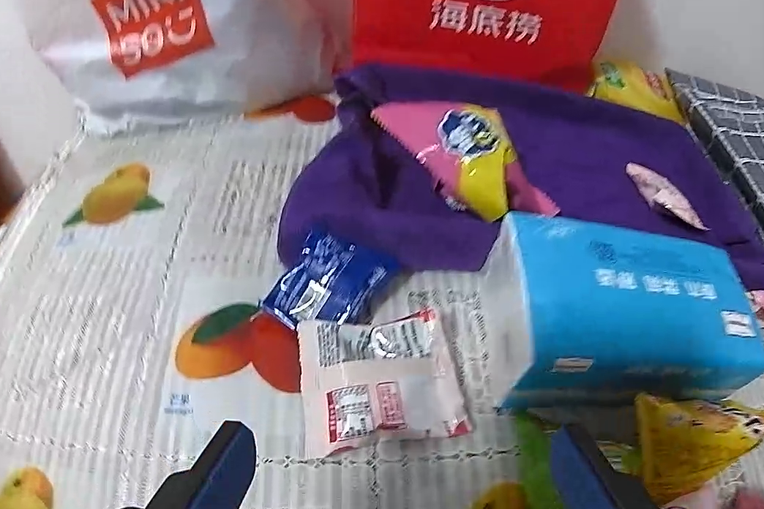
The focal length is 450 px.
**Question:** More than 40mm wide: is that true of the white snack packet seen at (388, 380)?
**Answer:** Yes.

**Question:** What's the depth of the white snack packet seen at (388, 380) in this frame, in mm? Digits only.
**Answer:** 206

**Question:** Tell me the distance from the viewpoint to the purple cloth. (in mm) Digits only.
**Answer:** 262

